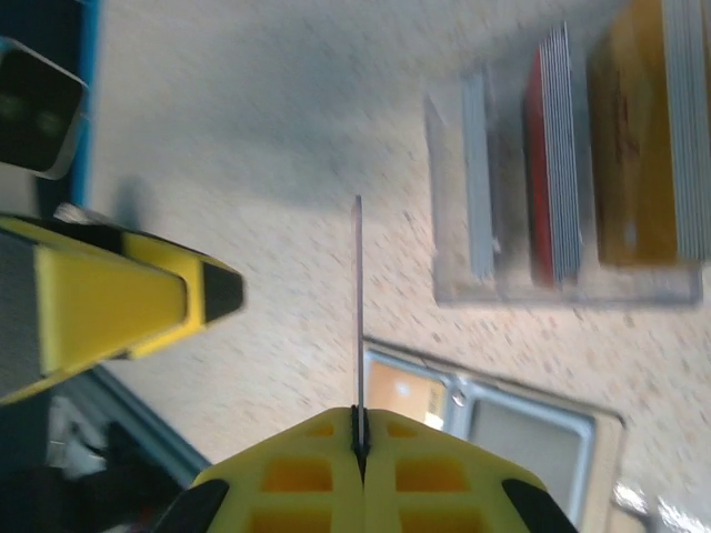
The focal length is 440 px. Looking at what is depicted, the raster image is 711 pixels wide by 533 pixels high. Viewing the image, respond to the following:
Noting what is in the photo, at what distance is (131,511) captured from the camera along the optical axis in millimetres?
440

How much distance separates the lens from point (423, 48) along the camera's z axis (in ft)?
0.84

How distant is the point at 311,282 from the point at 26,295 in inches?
8.33

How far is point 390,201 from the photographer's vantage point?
27.4cm

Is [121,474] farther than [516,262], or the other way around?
[121,474]

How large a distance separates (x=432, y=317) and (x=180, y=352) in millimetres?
293

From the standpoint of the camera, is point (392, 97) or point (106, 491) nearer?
point (392, 97)

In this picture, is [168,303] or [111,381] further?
[111,381]

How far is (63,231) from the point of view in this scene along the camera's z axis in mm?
183

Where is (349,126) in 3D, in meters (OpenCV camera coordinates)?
(-0.005, -0.098, 0.294)

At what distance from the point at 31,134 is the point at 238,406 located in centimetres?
27.2

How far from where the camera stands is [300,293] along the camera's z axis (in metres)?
0.33

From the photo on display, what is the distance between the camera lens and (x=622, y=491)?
0.638 ft

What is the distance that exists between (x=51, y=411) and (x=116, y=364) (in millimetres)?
266

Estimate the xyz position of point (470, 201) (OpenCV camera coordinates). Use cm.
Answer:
(4.7, -2.9, 18.0)

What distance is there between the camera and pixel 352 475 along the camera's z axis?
2.53 inches

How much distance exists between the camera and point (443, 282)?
251mm

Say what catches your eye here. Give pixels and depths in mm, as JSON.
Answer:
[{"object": "card holder", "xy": [510, 239], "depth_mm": 225}]
